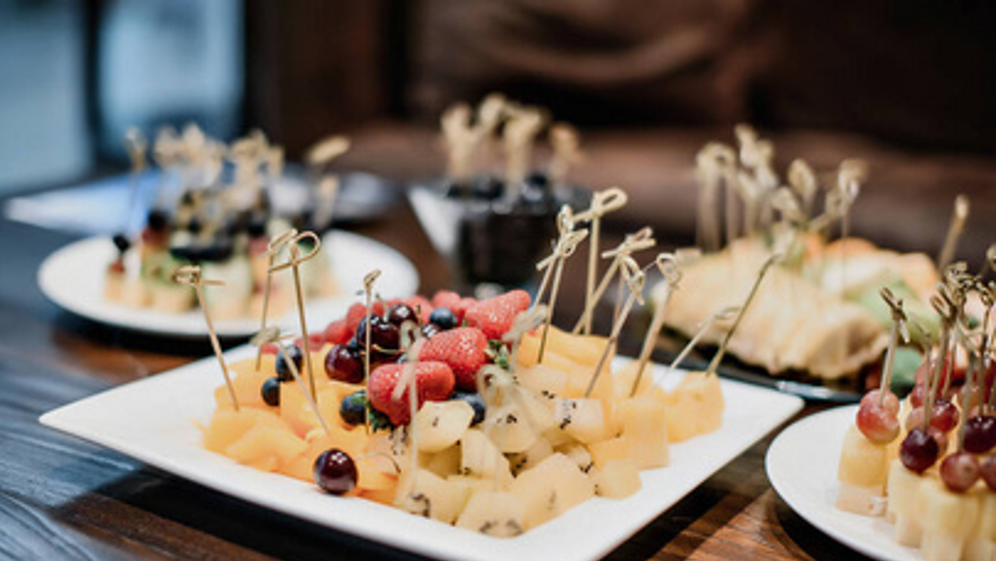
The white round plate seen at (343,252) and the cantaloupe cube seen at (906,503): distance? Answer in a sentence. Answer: The 3D distance between the white round plate seen at (343,252) and the cantaloupe cube seen at (906,503) comes to 610 mm.
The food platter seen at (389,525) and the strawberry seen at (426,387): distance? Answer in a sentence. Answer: The 3D distance between the food platter seen at (389,525) and the strawberry seen at (426,387) comes to 86 mm.
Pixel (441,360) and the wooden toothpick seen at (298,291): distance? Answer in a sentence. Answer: The 3D distance between pixel (441,360) and the wooden toothpick seen at (298,291) comes to 78 mm.
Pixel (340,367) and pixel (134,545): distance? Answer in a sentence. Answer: The 3D distance between pixel (340,367) and pixel (134,545) comes to 145 mm.
